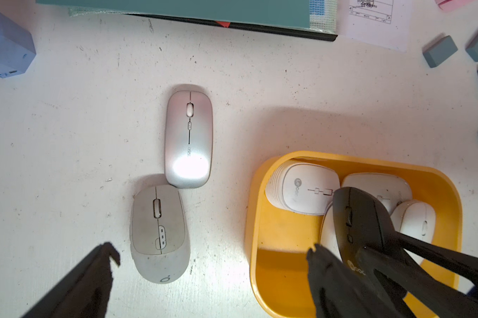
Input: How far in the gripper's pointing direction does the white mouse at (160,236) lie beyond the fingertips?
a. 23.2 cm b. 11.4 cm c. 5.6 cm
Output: b. 11.4 cm
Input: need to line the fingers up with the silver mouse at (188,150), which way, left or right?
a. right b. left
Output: b. left
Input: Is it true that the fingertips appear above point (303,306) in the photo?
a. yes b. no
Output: a. yes
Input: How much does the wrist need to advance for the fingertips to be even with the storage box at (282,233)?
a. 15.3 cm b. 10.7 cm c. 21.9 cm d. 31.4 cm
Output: a. 15.3 cm
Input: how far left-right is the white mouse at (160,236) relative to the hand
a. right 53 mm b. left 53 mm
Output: b. left 53 mm
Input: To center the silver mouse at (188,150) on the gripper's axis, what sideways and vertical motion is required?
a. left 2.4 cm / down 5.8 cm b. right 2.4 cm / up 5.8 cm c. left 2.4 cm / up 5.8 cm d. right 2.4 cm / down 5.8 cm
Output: a. left 2.4 cm / down 5.8 cm
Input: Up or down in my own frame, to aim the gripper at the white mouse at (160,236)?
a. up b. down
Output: b. down
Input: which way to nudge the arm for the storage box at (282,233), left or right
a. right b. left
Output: a. right
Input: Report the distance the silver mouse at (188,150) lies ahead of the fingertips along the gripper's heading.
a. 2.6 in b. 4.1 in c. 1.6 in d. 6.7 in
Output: d. 6.7 in
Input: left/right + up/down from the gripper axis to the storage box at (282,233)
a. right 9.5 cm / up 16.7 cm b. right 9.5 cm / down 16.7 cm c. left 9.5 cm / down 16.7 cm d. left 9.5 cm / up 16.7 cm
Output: b. right 9.5 cm / down 16.7 cm
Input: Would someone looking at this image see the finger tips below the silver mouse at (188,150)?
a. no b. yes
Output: b. yes
